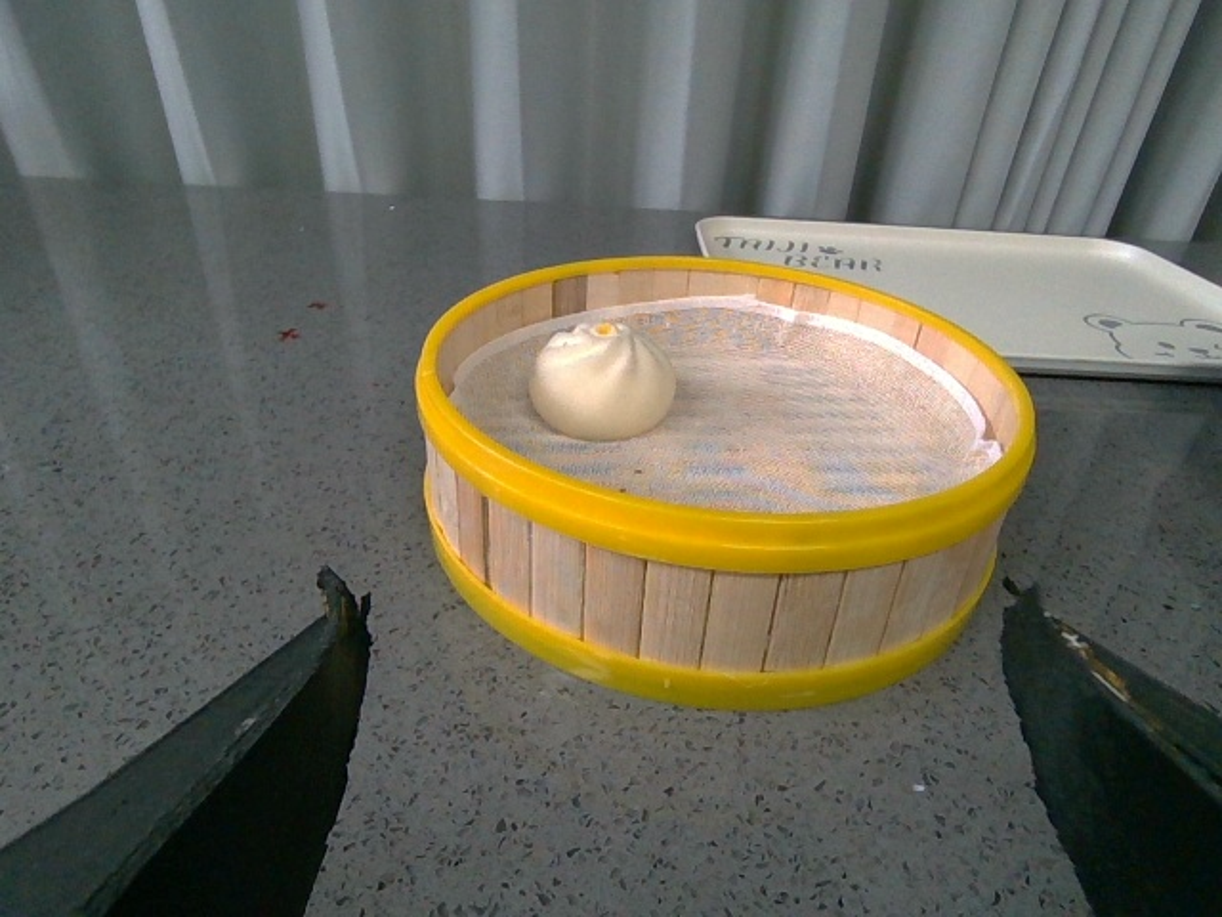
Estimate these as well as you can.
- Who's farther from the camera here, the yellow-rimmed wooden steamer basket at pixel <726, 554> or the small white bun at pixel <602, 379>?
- The small white bun.
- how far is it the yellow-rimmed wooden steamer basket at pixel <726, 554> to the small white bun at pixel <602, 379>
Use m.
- 0.114 m.
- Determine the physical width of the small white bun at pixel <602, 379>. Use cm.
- 5.8 cm.
